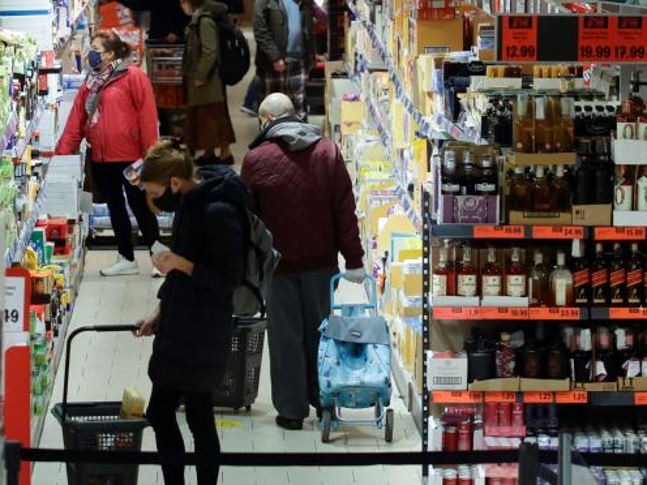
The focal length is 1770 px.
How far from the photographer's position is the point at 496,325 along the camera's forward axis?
7244 millimetres

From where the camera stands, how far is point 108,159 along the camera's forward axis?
439 inches

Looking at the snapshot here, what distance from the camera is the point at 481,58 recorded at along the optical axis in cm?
944

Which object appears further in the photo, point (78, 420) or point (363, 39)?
point (363, 39)

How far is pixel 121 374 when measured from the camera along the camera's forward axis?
9.28 meters

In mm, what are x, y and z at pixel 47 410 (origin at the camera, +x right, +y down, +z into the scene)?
(-1316, 799, 8439)

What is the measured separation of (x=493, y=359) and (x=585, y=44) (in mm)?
1414

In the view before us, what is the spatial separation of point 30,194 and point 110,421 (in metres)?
3.32

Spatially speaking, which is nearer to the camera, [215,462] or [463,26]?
[215,462]

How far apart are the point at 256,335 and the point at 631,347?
79.6 inches

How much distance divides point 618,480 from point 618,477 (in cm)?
1

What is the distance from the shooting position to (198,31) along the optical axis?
13483 millimetres

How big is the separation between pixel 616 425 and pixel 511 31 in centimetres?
169

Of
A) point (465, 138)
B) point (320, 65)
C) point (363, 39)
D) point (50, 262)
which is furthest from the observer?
point (320, 65)

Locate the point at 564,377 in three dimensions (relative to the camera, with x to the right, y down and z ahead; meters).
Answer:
(0.95, 0.53, 7.00)

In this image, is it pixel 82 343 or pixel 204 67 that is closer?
pixel 82 343

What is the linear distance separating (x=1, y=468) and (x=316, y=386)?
162 inches

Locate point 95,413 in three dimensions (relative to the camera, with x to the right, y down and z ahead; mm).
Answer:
(-928, 699, 7214)

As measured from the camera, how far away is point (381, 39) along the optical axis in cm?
1305

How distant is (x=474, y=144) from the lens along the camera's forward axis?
6.99m

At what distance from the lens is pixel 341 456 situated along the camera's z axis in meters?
5.06

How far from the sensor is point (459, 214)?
22.5 ft

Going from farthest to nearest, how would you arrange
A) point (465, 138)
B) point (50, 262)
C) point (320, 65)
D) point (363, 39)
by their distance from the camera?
1. point (320, 65)
2. point (363, 39)
3. point (50, 262)
4. point (465, 138)
